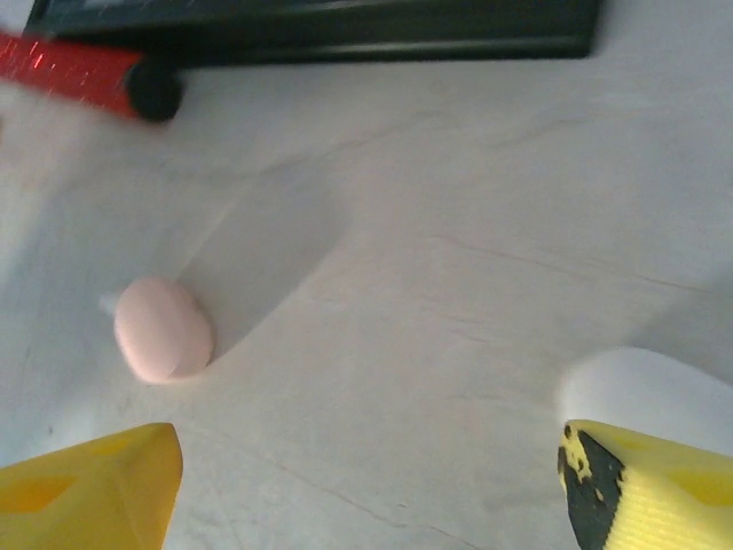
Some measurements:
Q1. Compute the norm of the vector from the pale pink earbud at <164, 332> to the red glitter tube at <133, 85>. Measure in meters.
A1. 0.149 meters.

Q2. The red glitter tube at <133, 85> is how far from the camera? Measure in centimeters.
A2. 26.0 centimeters.

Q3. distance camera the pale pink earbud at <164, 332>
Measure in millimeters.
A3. 221 millimeters.

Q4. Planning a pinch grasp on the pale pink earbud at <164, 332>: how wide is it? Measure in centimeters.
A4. 4.4 centimeters.

